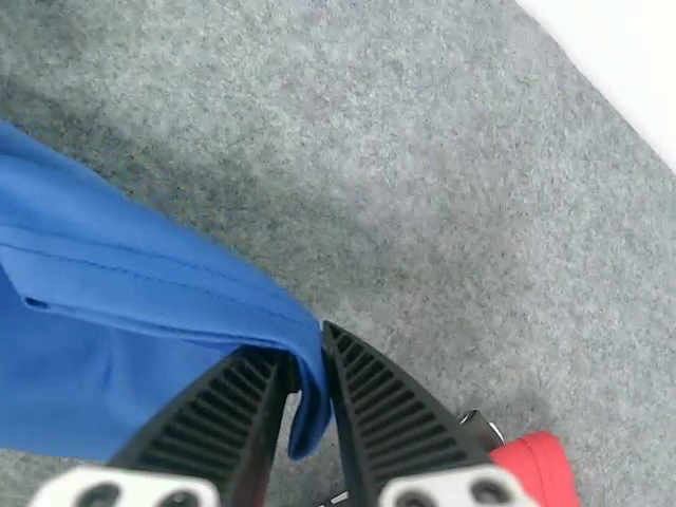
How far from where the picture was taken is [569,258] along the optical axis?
349 millimetres

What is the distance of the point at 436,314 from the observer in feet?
1.021

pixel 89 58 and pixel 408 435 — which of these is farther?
pixel 89 58

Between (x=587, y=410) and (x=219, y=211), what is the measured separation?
0.301m

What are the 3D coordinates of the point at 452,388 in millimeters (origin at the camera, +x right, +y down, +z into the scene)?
(78, 91, 316)

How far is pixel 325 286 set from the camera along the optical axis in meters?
0.285

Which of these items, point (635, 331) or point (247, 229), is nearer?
point (247, 229)

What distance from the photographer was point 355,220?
0.292 meters

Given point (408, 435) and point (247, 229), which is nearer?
point (408, 435)

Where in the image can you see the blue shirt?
[128,306]

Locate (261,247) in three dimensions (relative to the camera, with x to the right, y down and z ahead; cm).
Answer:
(-4.2, -0.1, 27.2)

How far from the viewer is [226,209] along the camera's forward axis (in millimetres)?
266

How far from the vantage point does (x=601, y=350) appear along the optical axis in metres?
0.360

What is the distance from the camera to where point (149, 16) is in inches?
9.95

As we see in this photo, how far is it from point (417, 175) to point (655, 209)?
0.696 ft

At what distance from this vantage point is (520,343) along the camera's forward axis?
334 mm

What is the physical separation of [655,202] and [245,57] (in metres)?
0.329

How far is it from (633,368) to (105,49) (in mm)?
418
